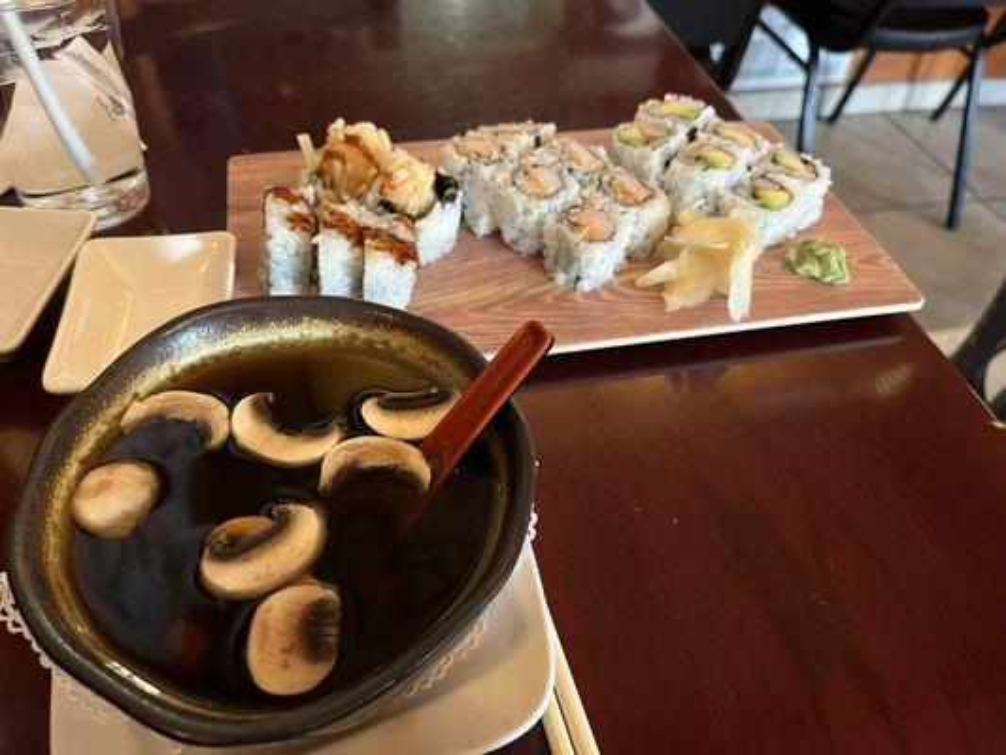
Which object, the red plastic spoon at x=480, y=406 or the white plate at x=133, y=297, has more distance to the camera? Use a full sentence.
Ranking the red plastic spoon at x=480, y=406 and the white plate at x=133, y=297 by depth, the farther comes out as the white plate.

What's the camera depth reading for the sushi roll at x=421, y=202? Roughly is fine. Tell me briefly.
The sushi roll at x=421, y=202 sits 531 mm from the camera.

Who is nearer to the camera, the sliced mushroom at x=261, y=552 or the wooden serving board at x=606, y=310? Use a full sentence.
From the camera's viewpoint, the closer of the sliced mushroom at x=261, y=552 and the wooden serving board at x=606, y=310 is the sliced mushroom.

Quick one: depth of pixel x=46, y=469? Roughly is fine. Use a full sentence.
Relative to the camera, pixel x=46, y=469 sits at a depth of 341 mm.

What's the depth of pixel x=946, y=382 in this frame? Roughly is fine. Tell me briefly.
Measured from the camera, pixel x=946, y=382 is 499 mm away.

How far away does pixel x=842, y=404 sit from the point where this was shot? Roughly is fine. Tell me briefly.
The photo places pixel x=842, y=404 at a depth of 488 mm.

